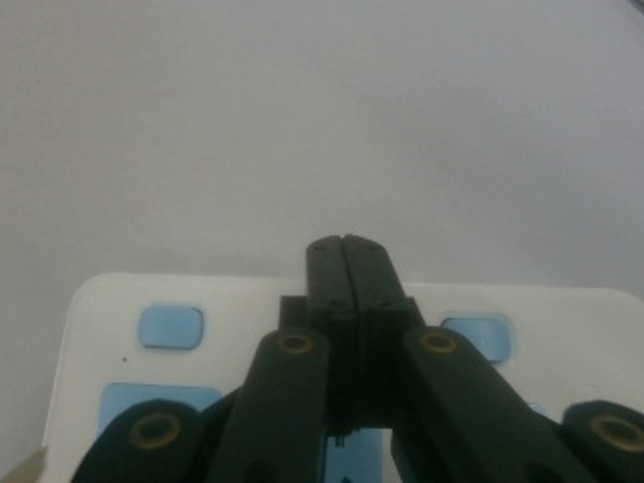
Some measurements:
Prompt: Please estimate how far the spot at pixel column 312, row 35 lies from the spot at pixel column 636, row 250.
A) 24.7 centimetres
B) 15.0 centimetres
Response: B

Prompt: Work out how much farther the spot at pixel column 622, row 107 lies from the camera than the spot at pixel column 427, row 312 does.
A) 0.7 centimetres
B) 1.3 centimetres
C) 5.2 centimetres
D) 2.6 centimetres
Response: C

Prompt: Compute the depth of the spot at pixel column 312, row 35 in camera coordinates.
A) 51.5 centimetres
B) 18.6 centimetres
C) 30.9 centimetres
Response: B

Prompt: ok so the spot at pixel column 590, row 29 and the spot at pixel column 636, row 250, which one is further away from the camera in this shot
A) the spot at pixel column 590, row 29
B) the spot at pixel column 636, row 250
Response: A

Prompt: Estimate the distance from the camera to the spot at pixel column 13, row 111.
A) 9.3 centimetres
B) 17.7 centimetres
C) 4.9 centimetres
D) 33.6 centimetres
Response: B

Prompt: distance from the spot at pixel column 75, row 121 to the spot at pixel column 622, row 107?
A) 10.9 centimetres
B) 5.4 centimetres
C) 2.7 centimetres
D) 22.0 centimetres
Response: D

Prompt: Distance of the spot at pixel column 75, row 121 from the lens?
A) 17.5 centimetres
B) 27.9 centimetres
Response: A

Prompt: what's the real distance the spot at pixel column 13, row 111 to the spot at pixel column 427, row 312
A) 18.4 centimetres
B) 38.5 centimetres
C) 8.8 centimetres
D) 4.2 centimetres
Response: A

